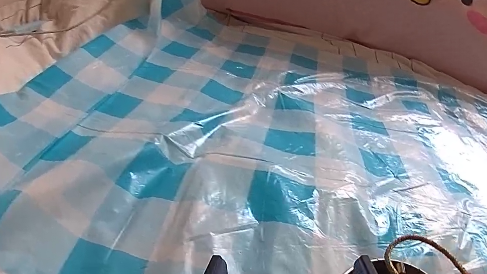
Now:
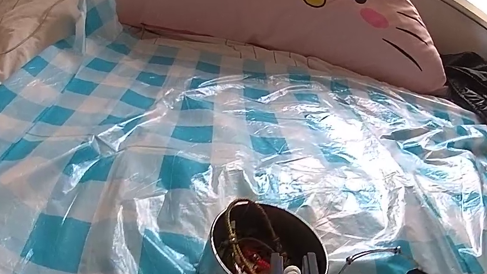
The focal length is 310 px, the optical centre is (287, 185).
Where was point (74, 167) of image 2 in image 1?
[133, 177]
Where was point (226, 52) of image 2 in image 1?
[323, 47]
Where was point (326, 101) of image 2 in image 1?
[436, 112]
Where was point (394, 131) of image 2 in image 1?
out of view
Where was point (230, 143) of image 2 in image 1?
[338, 159]
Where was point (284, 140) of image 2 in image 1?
[399, 159]
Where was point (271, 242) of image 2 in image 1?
out of view
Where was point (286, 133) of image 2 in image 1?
[400, 149]
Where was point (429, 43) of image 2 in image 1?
out of view
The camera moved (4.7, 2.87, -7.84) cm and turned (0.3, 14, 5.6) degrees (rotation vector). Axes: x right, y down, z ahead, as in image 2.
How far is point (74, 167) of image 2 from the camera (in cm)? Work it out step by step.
In image 1: (133, 177)
Lens distortion: too large to triangulate
Depth ≈ 27.2 cm
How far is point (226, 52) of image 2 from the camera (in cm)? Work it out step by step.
In image 1: (323, 47)
Lens distortion: too large to triangulate
Depth ≈ 76.6 cm
